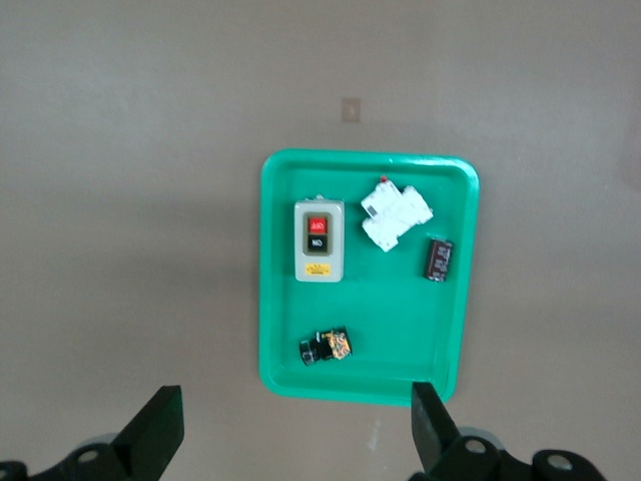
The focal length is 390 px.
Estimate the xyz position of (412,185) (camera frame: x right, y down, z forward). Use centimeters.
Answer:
(10.9, -7.3, 47.9)

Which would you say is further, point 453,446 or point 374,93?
point 374,93

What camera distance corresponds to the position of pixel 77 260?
1.777ft

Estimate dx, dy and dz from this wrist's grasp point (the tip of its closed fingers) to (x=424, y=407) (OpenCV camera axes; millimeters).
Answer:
(44, -8, -35)

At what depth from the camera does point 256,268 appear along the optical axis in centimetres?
52.2

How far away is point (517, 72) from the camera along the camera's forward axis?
1.467 feet

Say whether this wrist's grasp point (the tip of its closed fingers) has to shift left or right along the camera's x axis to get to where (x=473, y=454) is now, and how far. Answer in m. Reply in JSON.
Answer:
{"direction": "right", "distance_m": 0.049}

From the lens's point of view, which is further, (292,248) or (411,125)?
(292,248)

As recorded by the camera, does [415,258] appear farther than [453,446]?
Yes

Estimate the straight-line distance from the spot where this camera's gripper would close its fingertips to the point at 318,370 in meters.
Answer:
0.39

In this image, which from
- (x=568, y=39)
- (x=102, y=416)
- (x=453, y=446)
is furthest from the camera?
(x=102, y=416)

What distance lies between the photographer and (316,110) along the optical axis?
1.556 feet

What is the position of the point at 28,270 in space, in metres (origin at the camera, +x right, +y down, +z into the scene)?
(-0.423, 0.036, 0.551)

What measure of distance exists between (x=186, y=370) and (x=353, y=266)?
0.947 feet

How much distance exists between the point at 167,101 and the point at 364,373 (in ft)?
1.45

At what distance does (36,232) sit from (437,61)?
0.58 meters

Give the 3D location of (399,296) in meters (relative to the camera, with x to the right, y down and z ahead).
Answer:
(0.099, 0.067, 0.510)

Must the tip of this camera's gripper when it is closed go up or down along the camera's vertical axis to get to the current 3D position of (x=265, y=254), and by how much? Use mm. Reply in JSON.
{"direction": "up", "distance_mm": 51}

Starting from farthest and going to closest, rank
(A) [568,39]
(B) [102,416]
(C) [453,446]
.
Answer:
(B) [102,416] > (A) [568,39] > (C) [453,446]

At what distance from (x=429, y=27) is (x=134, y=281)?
1.639 feet

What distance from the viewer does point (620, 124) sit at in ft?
1.47

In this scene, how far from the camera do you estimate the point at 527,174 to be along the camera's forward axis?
46.9 centimetres

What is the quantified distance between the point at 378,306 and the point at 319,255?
0.391 feet

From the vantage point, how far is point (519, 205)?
47.7 centimetres

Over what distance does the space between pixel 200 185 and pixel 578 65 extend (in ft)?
1.56

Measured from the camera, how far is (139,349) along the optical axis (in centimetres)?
56.2

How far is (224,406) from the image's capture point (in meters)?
0.57
